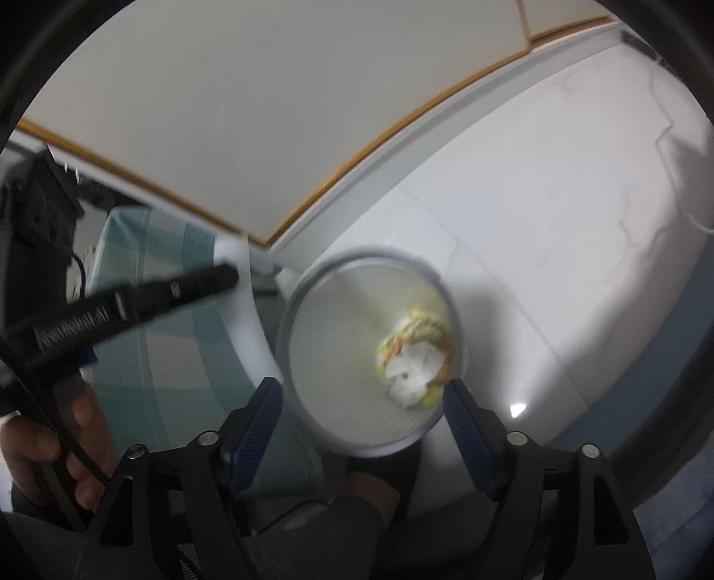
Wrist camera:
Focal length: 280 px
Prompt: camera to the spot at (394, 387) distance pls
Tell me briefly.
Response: Measured from the camera, the spot at (394, 387) is 42.6 cm away.

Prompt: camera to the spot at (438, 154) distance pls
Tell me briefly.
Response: Measured from the camera, the spot at (438, 154) is 51.0 cm away.

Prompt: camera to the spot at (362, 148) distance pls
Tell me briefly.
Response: Measured from the camera, the spot at (362, 148) is 43.2 cm away.

